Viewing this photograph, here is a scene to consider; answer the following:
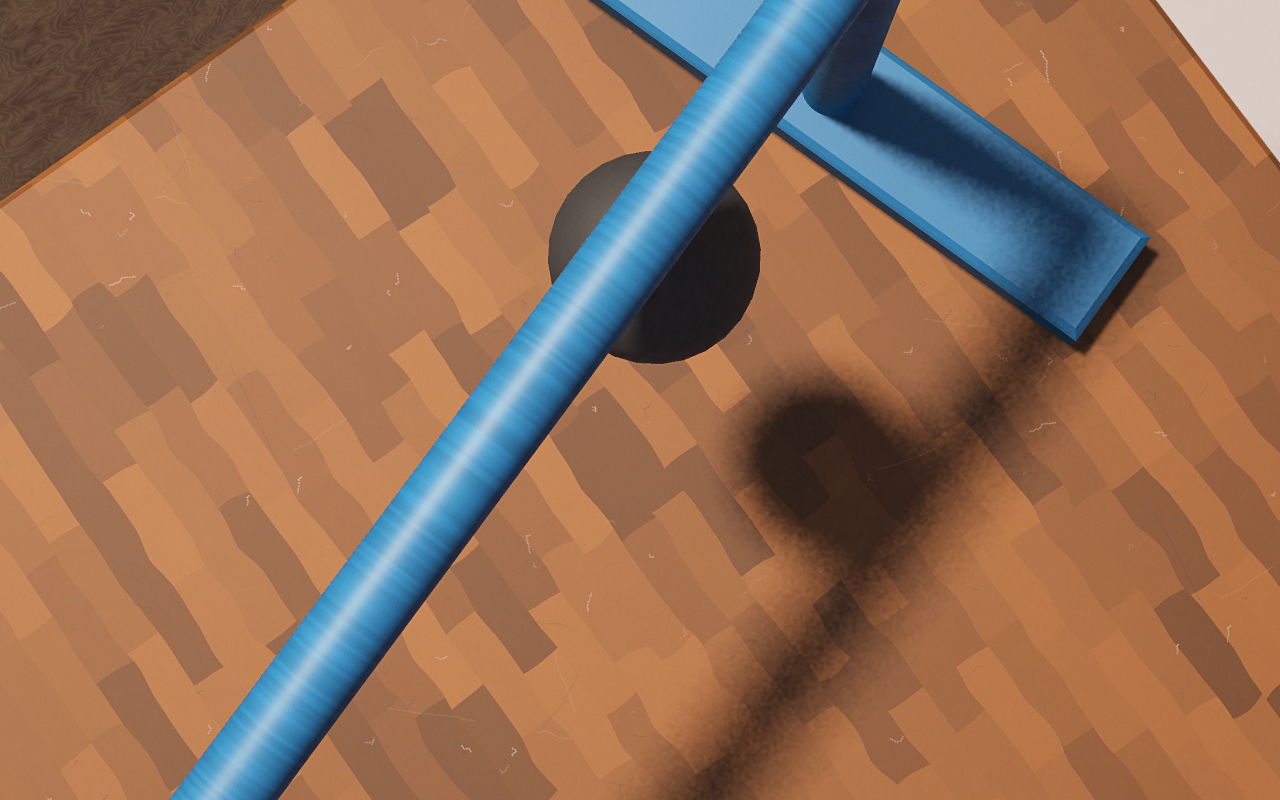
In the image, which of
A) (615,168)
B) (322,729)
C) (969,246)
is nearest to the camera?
(322,729)

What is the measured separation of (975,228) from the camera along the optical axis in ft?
1.889

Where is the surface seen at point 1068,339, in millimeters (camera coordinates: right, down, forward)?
(99, -14, 578)

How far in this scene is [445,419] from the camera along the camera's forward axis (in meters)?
0.583

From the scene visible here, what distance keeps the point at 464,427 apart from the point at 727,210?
7.2 centimetres

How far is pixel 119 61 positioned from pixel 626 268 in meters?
0.399

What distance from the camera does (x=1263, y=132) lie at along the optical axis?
60.93 inches

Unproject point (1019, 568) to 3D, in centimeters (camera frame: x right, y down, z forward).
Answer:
(8.8, 3.9, 58.0)

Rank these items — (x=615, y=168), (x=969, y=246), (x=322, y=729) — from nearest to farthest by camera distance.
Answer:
(x=322, y=729)
(x=615, y=168)
(x=969, y=246)

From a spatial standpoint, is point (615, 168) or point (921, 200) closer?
point (615, 168)

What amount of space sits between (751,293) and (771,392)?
0.123 meters

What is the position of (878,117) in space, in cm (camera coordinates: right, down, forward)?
(5.5, -6.5, 57.8)

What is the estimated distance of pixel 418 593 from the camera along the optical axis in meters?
0.415

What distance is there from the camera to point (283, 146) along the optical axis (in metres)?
0.590

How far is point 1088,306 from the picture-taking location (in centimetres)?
57.4

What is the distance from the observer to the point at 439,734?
576 mm

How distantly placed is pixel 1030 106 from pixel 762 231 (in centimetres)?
7.0

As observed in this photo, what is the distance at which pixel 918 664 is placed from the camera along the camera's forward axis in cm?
57.7

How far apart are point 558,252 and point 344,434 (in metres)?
0.140

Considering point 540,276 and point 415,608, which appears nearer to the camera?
point 415,608

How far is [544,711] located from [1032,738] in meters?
0.113

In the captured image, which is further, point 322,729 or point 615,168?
point 615,168

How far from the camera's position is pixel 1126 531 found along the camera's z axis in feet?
1.905
